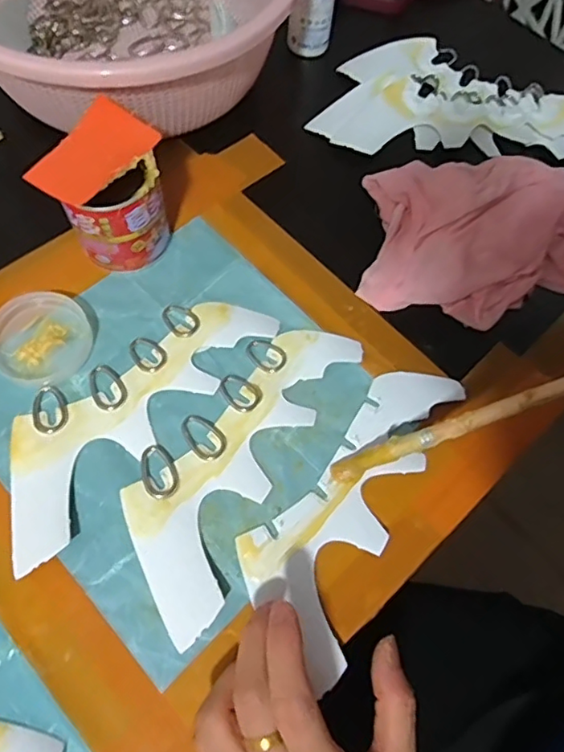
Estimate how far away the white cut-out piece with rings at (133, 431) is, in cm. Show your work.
Endpoints: (268, 316), (14, 575)
Real size ≈ 23.5 cm
Apparent size = √((268 − 14)² + (575 − 316)²) = 363 px
Focal length ≈ 560 px
Distance = focal length × real size / apparent size = 560 × 23.5 / 363 = 36.3 cm
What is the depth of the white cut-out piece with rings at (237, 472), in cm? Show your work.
Endpoints: (354, 340), (177, 651)
Real size ≈ 22.5 cm
Apparent size = √((354 − 177)² + (651 − 340)²) = 358 px
Distance = focal length × real size / apparent size = 560 × 22.5 / 358 = 35.2 cm
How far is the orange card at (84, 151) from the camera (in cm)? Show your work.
Endpoints: (134, 114), (53, 198)
Real size ≈ 7.4 cm
Apparent size = √((134 − 53)² + (198 − 114)²) = 117 px
Distance = focal length × real size / apparent size = 560 × 7.4 / 117 = 35.4 cm
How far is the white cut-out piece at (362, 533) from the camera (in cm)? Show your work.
Endpoints: (457, 381), (319, 697)
Real size ≈ 21.3 cm
Apparent size = √((457 − 319)² + (697 − 381)²) = 345 px
Distance = focal length × real size / apparent size = 560 × 21.3 / 345 = 34.6 cm
